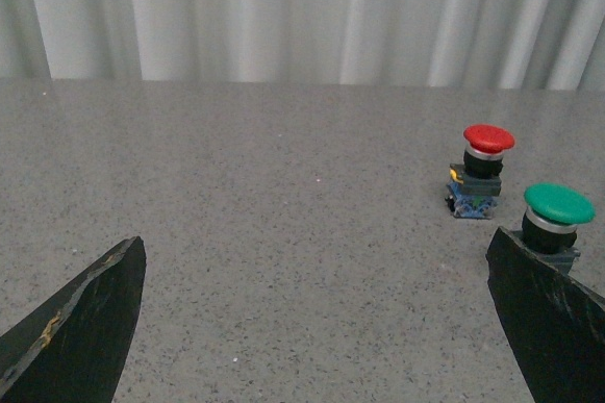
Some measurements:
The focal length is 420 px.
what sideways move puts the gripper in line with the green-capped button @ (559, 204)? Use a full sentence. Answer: With respect to the gripper tips, the lateral displacement of the green-capped button @ (559, 204) is 16.5 centimetres right.
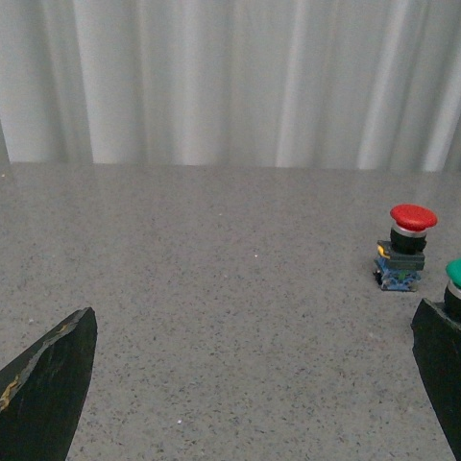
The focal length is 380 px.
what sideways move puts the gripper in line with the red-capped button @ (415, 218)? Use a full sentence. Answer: With respect to the gripper tips, the lateral displacement of the red-capped button @ (415, 218) is 16.3 centimetres right.
